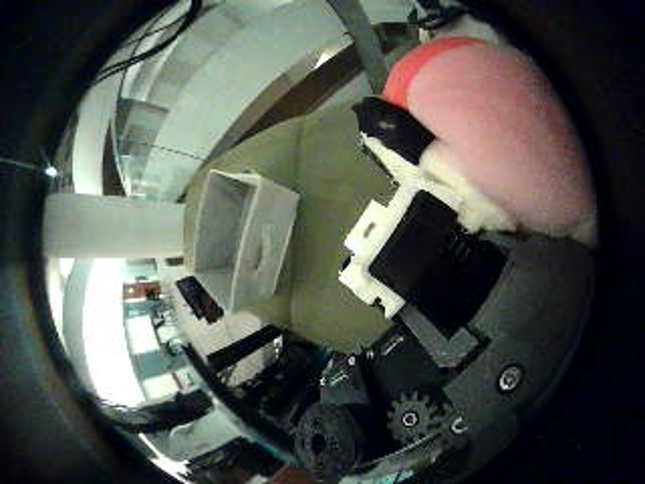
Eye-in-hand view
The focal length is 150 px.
What is the distance between the camera and pixel (182, 208) in m? Leave out the unit. Answer: 1.112
what depth is pixel (388, 184) at
(Unit: m) Leave out the unit. Answer: 0.299
Straight-line distance, pixel (182, 208) to pixel (315, 271) in m? Leave out the unit. Answer: 1.545
Need depth of pixel (369, 331) from the camera. (Unit: m) Leave out the unit. Answer: 0.316
What's the distance between pixel (212, 176) and pixel (369, 331) in m? Leave out the unit. Answer: 0.586
what is distance of pixel (315, 271) to the camera
(Unit: m) Leave out the unit. Answer: 0.383
Is it more than 0.2 m from the camera to pixel (295, 279)? (Y/N) Answer: Y
What's the range from the camera to pixel (333, 323) in m? Leave out the unit. Answer: 0.360
